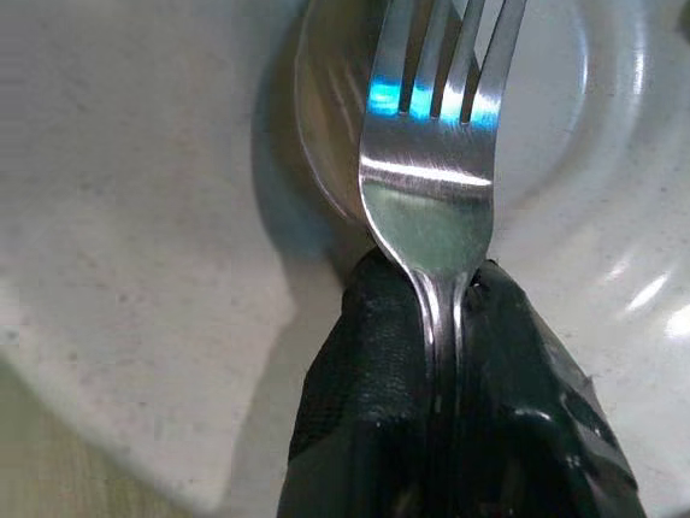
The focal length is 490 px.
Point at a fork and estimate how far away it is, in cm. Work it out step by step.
Location: (426, 149)
Edges: (364, 207), (492, 228)
Apparent span = √((492 - 364)² + (228 - 207)²) = 130 px
Real span ≈ 2.4 cm
Depth = focal length × real span / apparent span = 490 × 2.4 / 130 = 9.0 cm
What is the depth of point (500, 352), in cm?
6.5
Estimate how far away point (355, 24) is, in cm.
9.6
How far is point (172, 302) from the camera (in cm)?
9.3
